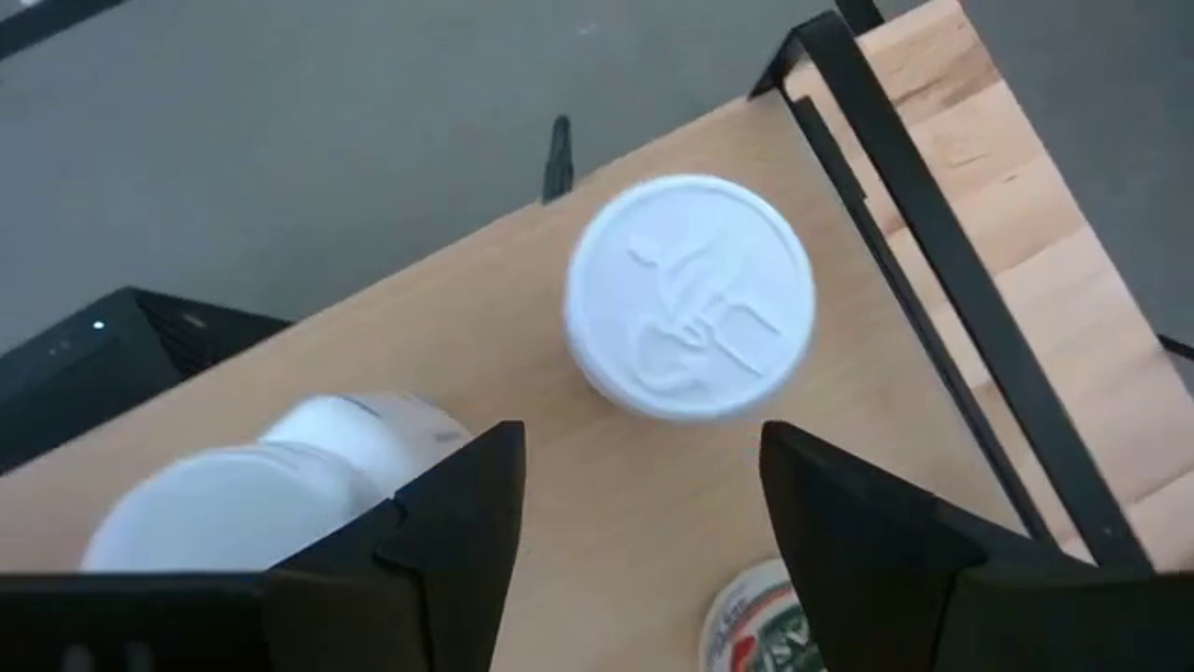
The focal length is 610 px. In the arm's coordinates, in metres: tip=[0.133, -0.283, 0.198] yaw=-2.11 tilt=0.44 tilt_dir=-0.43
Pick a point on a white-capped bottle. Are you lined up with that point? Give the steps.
White-capped bottle: pixel (691, 322)
Going straight down, the gripper lands at: (640, 424)
Offset right in the image ≈ 0.006 m
Offset up in the image ≈ 0.021 m
Image right, in the arm's axes = (cos(yaw), sin(yaw)) = (cos(-2.11), sin(-2.11)) = (-0.513, -0.858)
Image up, in the arm's axes = (-sin(yaw), cos(yaw)) = (0.858, -0.513)
Move = offset right · image right + offset up · image up = 0.006 · (-0.513, -0.858) + 0.021 · (0.858, -0.513) = (0.015, -0.016) m
New position = tip + move = (0.133, -0.283) + (0.015, -0.016) = (0.148, -0.299) m
Distance to move = √(0.015² + (-0.016)²) = 0.022 m
Lined up (within 0.02 m)? 0.022 ≥ 0.02, so no
